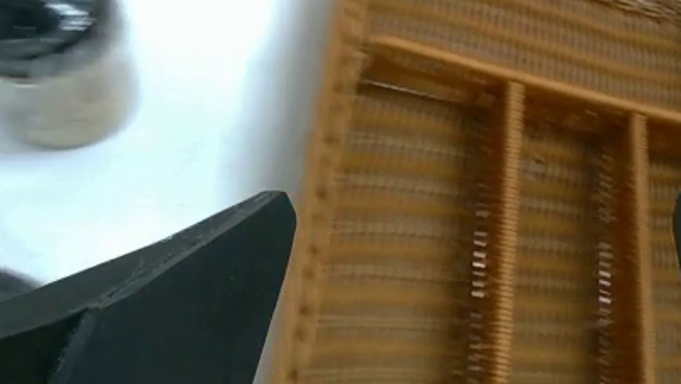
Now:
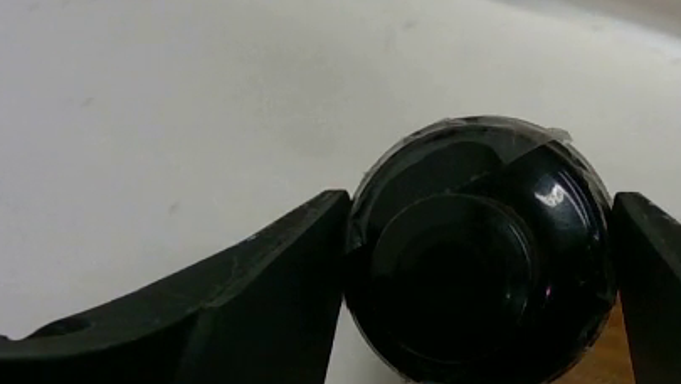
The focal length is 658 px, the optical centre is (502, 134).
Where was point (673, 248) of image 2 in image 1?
on the gripper
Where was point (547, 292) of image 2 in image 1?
moved
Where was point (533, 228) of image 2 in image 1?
moved
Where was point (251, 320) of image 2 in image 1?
on the gripper
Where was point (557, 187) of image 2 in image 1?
moved
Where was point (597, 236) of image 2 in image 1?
moved
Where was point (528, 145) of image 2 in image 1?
moved
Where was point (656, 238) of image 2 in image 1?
on the gripper
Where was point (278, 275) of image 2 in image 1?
on the gripper
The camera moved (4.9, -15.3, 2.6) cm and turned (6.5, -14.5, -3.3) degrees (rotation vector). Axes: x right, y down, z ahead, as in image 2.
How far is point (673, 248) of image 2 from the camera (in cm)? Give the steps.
Match in image 1: it moves with the camera, so can't triangulate
Estimated depth ≈ 10.5 cm
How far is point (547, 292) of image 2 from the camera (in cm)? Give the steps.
Match in image 1: it moved, so can't triangulate
Estimated depth ≈ 13.0 cm
